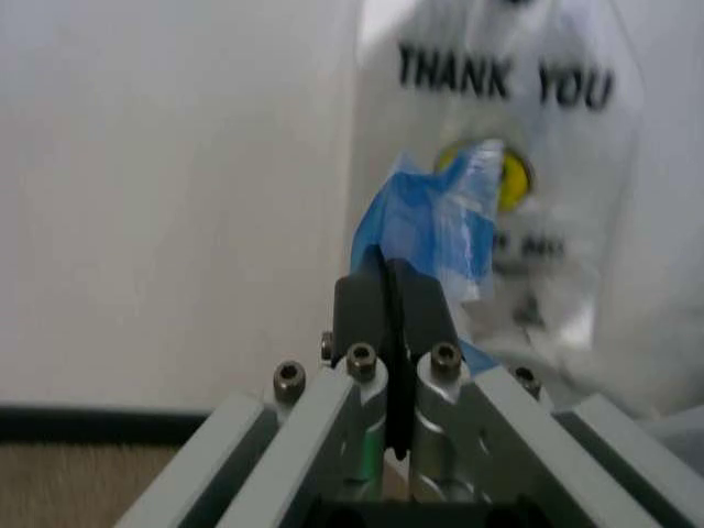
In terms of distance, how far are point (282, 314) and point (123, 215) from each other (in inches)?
8.27

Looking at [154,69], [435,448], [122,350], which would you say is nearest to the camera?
[435,448]

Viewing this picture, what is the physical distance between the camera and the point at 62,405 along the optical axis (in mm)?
491

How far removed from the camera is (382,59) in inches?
14.22

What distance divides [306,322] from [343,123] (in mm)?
204

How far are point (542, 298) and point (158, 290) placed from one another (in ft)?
1.605

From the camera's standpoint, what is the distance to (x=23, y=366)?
46.9cm

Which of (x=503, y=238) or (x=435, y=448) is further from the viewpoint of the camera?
(x=503, y=238)

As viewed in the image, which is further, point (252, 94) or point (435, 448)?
point (252, 94)

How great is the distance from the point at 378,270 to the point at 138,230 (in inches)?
15.93

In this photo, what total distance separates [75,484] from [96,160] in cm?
34.1

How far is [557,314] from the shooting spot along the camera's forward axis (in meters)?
0.453

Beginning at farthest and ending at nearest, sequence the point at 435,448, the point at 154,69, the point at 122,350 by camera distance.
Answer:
1. the point at 122,350
2. the point at 154,69
3. the point at 435,448

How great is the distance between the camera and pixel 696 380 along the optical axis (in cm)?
60.4

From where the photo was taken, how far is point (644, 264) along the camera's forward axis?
51.7 cm

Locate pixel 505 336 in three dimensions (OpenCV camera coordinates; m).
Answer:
(0.204, 0.069, 0.463)

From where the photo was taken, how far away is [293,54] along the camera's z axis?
38.6cm

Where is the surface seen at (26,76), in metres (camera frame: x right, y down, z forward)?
(-0.334, -0.147, 0.366)

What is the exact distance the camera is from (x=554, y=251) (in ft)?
1.422

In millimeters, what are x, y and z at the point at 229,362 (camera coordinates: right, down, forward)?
(-168, 101, 497)

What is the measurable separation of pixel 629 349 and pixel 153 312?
71.6 cm

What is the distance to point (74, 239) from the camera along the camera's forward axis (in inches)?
16.67
